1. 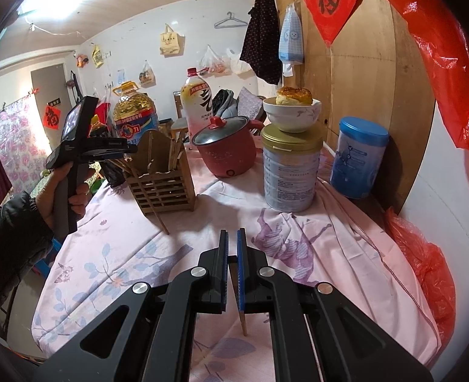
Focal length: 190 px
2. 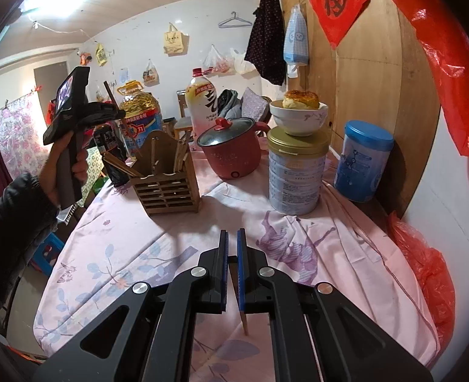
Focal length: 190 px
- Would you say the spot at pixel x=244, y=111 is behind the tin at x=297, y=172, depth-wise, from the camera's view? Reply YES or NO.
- YES
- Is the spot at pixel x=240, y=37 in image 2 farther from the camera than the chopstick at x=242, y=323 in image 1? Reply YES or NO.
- YES
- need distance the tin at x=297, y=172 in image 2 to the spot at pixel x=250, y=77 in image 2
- ~92.4 in
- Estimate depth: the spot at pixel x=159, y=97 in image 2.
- ~89.2 in
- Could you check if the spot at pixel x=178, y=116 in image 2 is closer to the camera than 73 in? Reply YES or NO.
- NO
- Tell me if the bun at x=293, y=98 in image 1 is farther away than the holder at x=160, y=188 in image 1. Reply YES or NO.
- NO
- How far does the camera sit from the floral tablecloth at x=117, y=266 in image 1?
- ~12.8 in
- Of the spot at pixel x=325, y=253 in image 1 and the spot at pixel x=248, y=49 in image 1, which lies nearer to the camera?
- the spot at pixel x=325, y=253 in image 1
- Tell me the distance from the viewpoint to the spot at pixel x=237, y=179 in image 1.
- ~20.6 in
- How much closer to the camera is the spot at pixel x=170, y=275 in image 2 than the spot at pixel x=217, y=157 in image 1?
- 6.4 in
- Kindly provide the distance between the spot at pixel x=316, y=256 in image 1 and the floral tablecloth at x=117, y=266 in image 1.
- ~16.0 in
